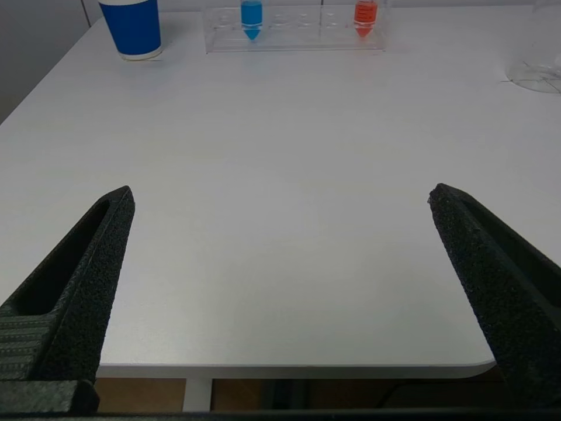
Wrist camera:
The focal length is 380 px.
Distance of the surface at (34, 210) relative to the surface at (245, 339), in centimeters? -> About 21.3 centimeters
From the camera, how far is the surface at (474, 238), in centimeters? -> About 9.9 centimeters
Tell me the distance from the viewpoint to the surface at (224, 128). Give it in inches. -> About 15.1 inches
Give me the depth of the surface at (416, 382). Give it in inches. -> About 9.1 inches
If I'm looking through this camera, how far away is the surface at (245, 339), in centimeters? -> About 22.8 centimeters
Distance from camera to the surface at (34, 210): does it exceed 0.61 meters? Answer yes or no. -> No
